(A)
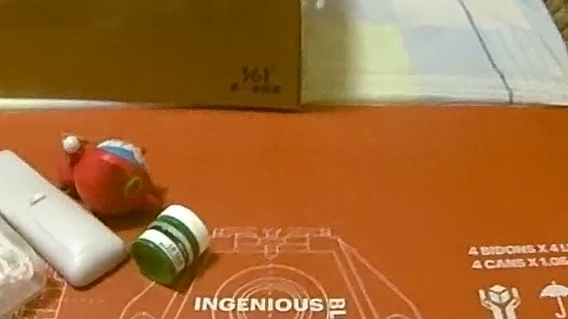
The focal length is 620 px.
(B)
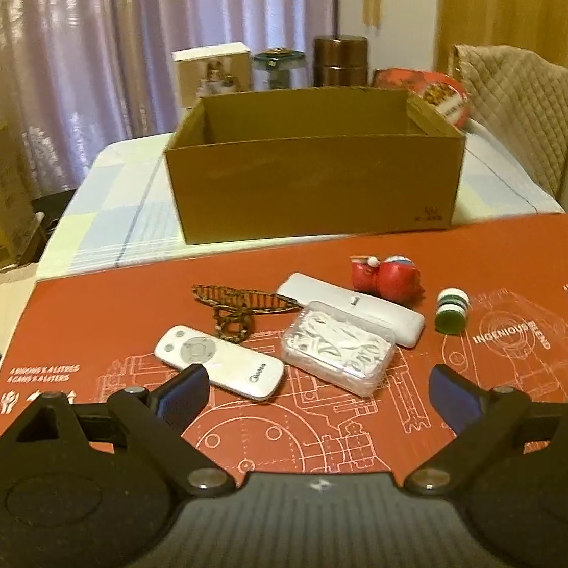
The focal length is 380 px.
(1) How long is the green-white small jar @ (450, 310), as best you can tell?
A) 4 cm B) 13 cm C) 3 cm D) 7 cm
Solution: A) 4 cm
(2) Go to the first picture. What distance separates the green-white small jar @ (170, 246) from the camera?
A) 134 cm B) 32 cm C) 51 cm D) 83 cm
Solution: B) 32 cm
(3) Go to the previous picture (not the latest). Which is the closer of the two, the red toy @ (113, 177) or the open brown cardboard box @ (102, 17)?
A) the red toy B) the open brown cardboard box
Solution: A) the red toy
